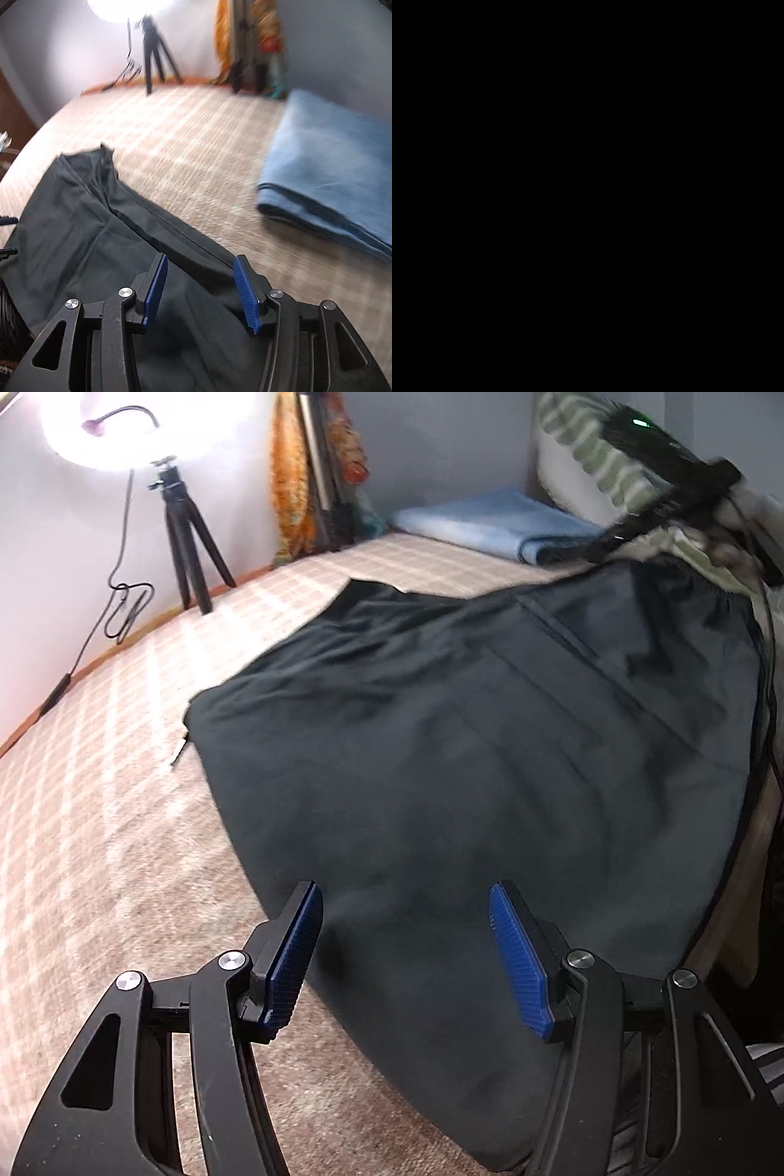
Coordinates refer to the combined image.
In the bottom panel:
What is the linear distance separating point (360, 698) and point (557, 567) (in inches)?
13.15

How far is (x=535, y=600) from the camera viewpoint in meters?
0.25

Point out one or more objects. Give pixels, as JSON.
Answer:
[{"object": "green-and-white patterned pillow", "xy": [594, 471]}, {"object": "beige-and-white checked cover", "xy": [81, 815]}]

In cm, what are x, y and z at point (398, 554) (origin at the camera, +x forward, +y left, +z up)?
(40.3, -0.5, 28.7)

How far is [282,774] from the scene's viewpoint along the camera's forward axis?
170 millimetres

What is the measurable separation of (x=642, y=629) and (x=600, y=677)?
8.0 centimetres

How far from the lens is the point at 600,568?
26.8 centimetres

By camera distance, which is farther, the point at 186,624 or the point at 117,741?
the point at 186,624

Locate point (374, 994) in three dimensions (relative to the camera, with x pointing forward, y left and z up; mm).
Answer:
(108, 7, -69)

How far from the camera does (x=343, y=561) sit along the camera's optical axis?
16.02 inches

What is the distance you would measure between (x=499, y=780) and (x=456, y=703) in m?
0.05

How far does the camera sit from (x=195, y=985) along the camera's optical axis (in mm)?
62

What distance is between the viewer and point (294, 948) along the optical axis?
84 mm

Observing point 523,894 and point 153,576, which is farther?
point 153,576

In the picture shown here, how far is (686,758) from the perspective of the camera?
15.0 cm

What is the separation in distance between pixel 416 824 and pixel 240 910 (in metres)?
0.08

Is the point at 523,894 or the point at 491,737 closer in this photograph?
the point at 523,894

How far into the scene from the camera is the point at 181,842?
6.57 inches
